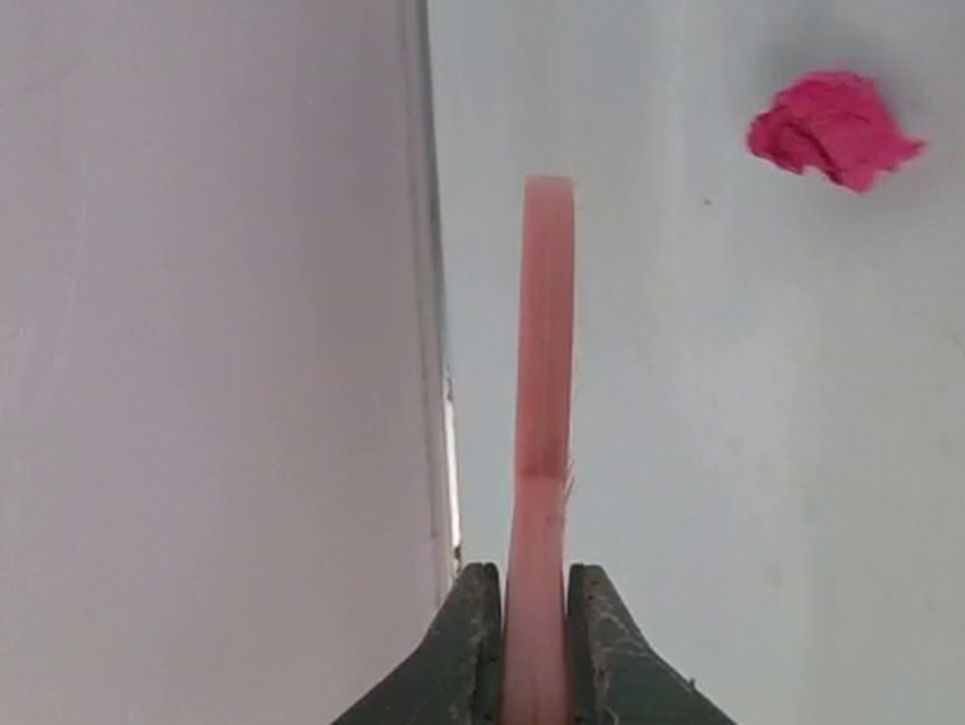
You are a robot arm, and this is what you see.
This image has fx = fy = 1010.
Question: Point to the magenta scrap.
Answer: (x=834, y=130)

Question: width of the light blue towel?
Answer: I can't spot any light blue towel.

